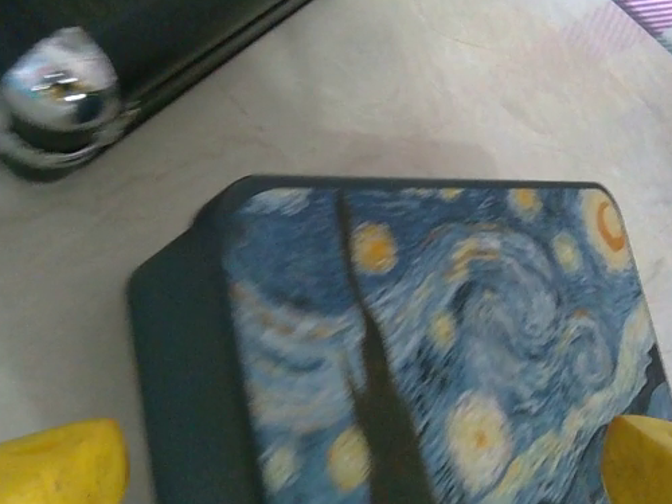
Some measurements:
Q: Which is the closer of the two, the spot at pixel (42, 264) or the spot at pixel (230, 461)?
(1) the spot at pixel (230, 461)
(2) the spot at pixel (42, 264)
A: 1
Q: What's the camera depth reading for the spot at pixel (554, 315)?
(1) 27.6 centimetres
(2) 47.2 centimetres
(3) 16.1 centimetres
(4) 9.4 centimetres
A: 3
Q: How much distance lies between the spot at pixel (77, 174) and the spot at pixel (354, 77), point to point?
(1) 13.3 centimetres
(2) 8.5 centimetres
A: 1
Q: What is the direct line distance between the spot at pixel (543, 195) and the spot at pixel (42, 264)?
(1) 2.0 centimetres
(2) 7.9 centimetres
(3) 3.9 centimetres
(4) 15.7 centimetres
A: 4
